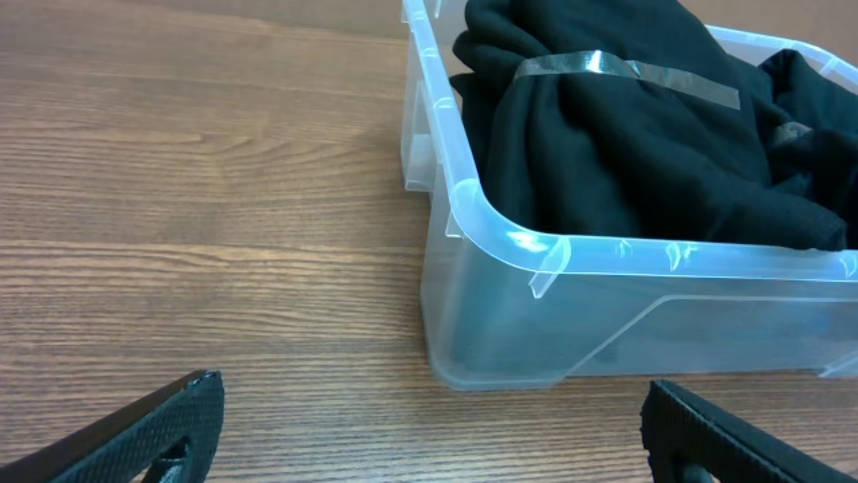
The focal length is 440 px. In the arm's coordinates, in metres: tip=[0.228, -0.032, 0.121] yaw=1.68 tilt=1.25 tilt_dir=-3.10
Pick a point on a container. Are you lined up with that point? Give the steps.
Container: pixel (553, 307)
Going straight down, the gripper lands: below the picture
Offset right in the picture ≈ 0.058 m
Offset up in the picture ≈ 0.061 m
Picture right, in the arm's axes = (cos(yaw), sin(yaw)) = (cos(1.68), sin(1.68)) = (-0.109, 0.994)
Picture up, in the arm's axes = (-sin(yaw), cos(yaw)) = (-0.994, -0.109)
Move = offset right × picture right + offset up × picture up = 0.058 × (-0.109, 0.994) + 0.061 × (-0.994, -0.109) = (-0.067, 0.051) m
Target = tip + move = (0.228, -0.032) + (-0.067, 0.051) = (0.161, 0.019) m
Length of the move = √((-0.067)² + 0.051²) = 0.084 m
Lined up (within 0.02 m)? 0.084 ≥ 0.02, so no
